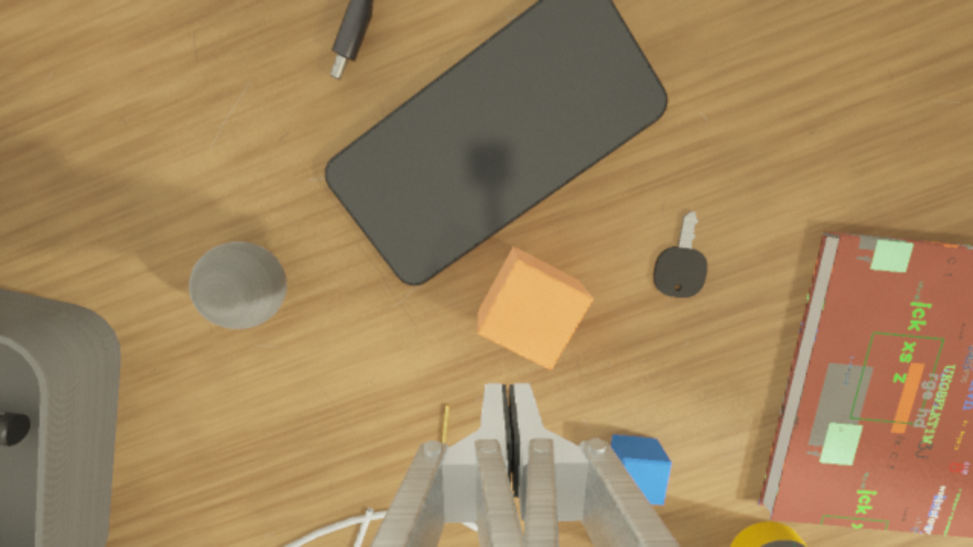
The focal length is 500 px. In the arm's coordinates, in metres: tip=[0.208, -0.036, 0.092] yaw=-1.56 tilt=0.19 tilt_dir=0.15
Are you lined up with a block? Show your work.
Block: pixel (645, 464)
Spot straight below the gripper: (502, 344)
Offset right in the picture: about 0.075 m
Offset up in the picture: about -0.071 m
Picture right, in the arm's axes = (cos(yaw), sin(yaw)) = (cos(-1.56), sin(-1.56)) = (0.011, -1.000)
Picture up, in the arm's axes = (-sin(yaw), cos(yaw)) = (1.000, 0.011)
Move = offset right * picture right + offset up * picture up = 0.075 * (0.011, -1.000) + (-0.071) * (1.000, 0.011) = (-0.070, -0.076) m
Target = tip + move = (0.208, -0.036) + (-0.070, -0.076) = (0.138, -0.112) m
Distance to move = sqrt((-0.070)^2 + (-0.076)^2) = 0.103 m
Lined up (within 0.02 m)? 0.103 >= 0.02, so no
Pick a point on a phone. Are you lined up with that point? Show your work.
Phone: pixel (496, 134)
Spot straight below the gripper: (502, 344)
Offset right in the picture: about -0.003 m
Offset up in the picture: about 0.095 m
Picture right, in the arm's axes = (cos(yaw), sin(yaw)) = (cos(-1.56), sin(-1.56)) = (0.011, -1.000)
Picture up, in the arm's axes = (-sin(yaw), cos(yaw)) = (1.000, 0.011)
Move = offset right * picture right + offset up * picture up = -0.003 * (0.011, -1.000) + 0.095 * (1.000, 0.011) = (0.095, 0.004) m
Target = tip + move = (0.208, -0.036) + (0.095, 0.004) = (0.303, -0.032) m
Distance to move = sqrt(0.095^2 + 0.004^2) = 0.095 m
Lined up (within 0.02 m)? 0.095 >= 0.02, so no
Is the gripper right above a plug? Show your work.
Plug: pixel (351, 34)
Spot straight below the gripper: (502, 344)
Offset right in the picture: about -0.069 m
Offset up in the picture: about 0.140 m
Picture right, in the arm's axes = (cos(yaw), sin(yaw)) = (cos(-1.56), sin(-1.56)) = (0.011, -1.000)
Picture up, in the arm's axes = (-sin(yaw), cos(yaw)) = (1.000, 0.011)
Move = offset right * picture right + offset up * picture up = -0.069 * (0.011, -1.000) + 0.140 * (1.000, 0.011) = (0.139, 0.071) m
Target = tip + move = (0.208, -0.036) + (0.139, 0.071) = (0.347, 0.035) m
Distance to move = sqrt(0.139^2 + 0.071^2) = 0.156 m
Lined up (within 0.02 m)? 0.156 >= 0.02, so no
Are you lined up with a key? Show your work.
Key: pixel (681, 265)
Spot straight below the gripper: (502, 344)
Offset right in the picture: about 0.094 m
Offset up in the picture: about 0.030 m
Picture right, in the arm's axes = (cos(yaw), sin(yaw)) = (cos(-1.56), sin(-1.56)) = (0.011, -1.000)
Picture up, in the arm's axes = (-sin(yaw), cos(yaw)) = (1.000, 0.011)
Move = offset right * picture right + offset up * picture up = 0.094 * (0.011, -1.000) + 0.030 * (1.000, 0.011) = (0.031, -0.094) m
Target = tip + move = (0.208, -0.036) + (0.031, -0.094) = (0.239, -0.130) m
Distance to move = sqrt(0.031^2 + (-0.094)^2) = 0.099 m
Lined up (within 0.02 m)? 0.099 >= 0.02, so no
